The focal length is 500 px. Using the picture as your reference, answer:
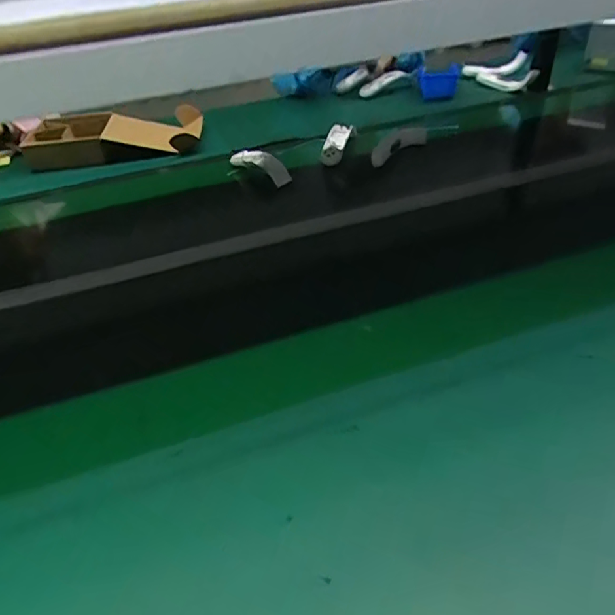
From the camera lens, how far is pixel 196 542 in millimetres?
589

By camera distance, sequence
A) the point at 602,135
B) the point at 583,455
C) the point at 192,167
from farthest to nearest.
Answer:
1. the point at 602,135
2. the point at 192,167
3. the point at 583,455

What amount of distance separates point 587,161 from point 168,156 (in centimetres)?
99.7

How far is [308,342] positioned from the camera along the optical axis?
76.9 centimetres

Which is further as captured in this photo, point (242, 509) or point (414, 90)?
point (414, 90)

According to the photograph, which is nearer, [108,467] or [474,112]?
[108,467]

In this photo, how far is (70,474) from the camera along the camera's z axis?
1.935 ft

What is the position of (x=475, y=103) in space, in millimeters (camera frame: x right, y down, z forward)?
(460, -559, 1380)

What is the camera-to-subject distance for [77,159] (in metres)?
1.319

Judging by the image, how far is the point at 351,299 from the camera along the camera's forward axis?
1475mm

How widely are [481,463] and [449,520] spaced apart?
0.276 feet

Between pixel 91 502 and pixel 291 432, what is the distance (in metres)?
0.245

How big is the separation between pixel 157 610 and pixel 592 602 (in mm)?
464

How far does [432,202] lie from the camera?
1067mm

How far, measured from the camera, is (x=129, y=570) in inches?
22.57

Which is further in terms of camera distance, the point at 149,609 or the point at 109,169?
the point at 109,169

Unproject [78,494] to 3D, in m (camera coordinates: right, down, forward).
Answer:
(-0.266, 0.217, 0.585)

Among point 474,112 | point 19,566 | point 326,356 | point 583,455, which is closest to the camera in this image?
point 19,566

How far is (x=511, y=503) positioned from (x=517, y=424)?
103 mm

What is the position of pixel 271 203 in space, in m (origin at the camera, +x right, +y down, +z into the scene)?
(-0.088, -0.256, 1.243)

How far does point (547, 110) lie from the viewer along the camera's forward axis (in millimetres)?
1428

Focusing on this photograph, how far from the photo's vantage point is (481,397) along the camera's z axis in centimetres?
65.8

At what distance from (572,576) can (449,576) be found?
0.410 feet
